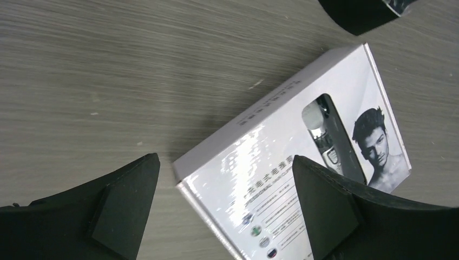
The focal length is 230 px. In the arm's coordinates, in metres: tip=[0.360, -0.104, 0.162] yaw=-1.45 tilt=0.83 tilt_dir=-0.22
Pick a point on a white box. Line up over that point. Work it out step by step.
White box: at (240, 192)
Spot straight below the gripper: (186, 134)
Error right in the image: about 0.045 m
Error up in the image: about -0.057 m
Image right, in the arm's axes = (cos(yaw), sin(yaw)) = (cos(-1.45), sin(-1.45)) = (0.121, -0.993)
Image up, in the arm's axes = (-sin(yaw), cos(yaw)) = (0.993, 0.121)
Move = error right * image right + error up * image up = 0.045 * (0.121, -0.993) + (-0.057) * (0.993, 0.121) = (-0.051, -0.052) m
New position = tip + move = (0.360, -0.104) + (-0.051, -0.052) = (0.309, -0.156) m
Length of the move = sqrt((-0.051)^2 + (-0.052)^2) = 0.073 m
Already lined up (within 0.02 m)? 0.073 >= 0.02, so no
